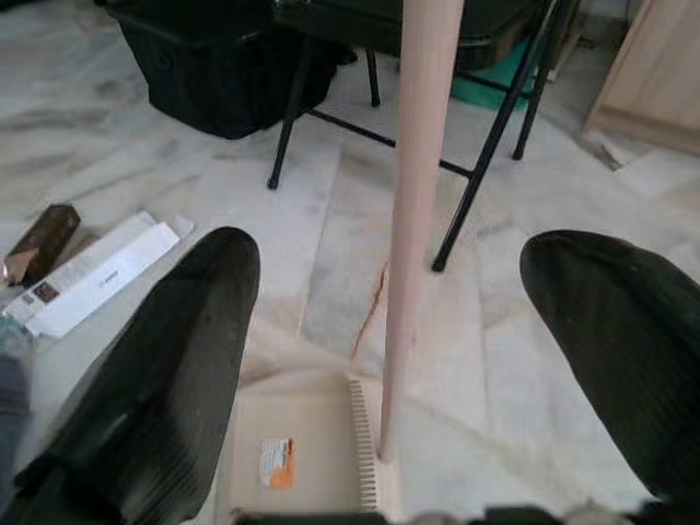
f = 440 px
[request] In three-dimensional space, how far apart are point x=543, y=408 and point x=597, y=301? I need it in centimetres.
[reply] 70.0 centimeters
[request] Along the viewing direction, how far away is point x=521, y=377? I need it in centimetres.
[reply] 71.6 centimeters
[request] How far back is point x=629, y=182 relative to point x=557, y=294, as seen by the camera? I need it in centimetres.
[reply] 92.3 centimeters
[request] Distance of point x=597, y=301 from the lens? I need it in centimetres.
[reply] 7.5 centimeters
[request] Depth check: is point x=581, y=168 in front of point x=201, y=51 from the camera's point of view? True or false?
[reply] False
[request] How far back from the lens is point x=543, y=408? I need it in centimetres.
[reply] 68.3 centimeters
